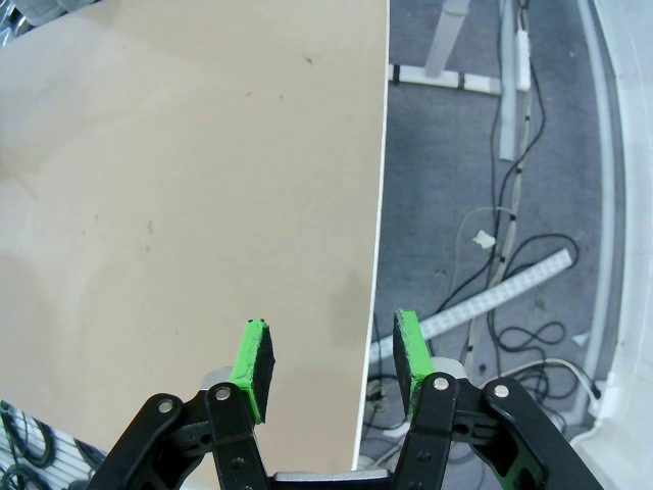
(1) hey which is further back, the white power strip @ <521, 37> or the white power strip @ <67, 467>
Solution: the white power strip @ <521, 37>
